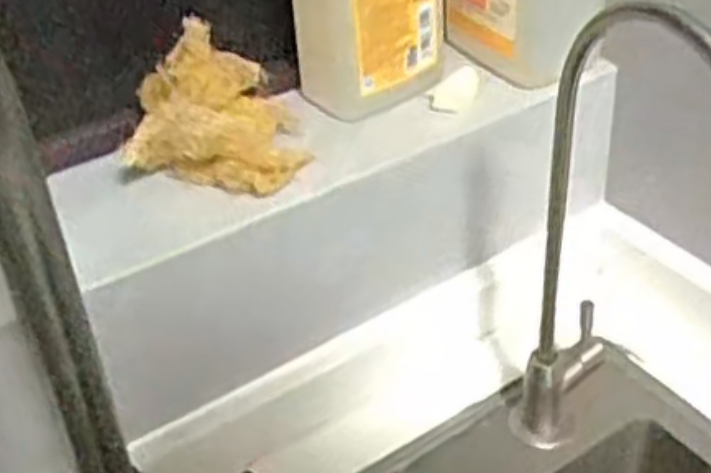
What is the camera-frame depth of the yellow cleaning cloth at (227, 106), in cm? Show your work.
Edges: (144, 79), (294, 179)
True size parallel to the image plane ≈ 10.0 cm
Size in pixels = √((294 - 144)² + (179 - 79)²) = 180 px
Focal length ≈ 990 px
Depth = focal length · true size / size in pixels = 990 · 10.0 / 180 = 55.0 cm
